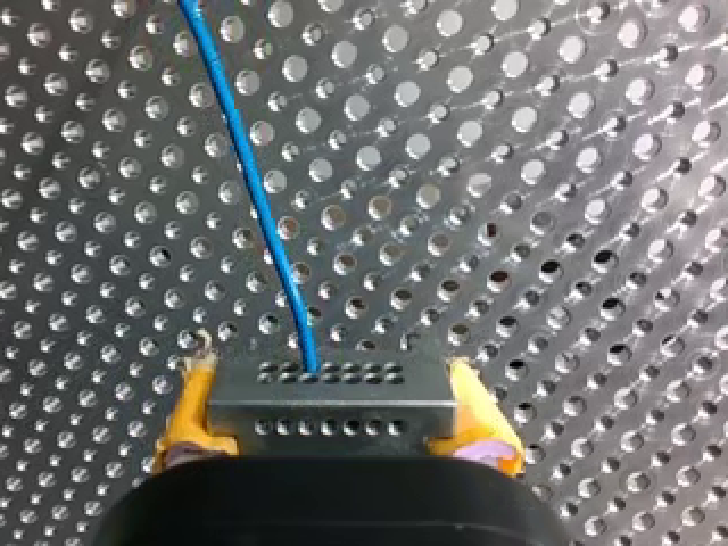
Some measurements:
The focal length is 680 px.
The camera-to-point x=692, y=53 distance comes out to 0.250 m.
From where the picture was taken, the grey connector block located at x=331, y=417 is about 0.111 m away.
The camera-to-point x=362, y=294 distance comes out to 0.291 m.
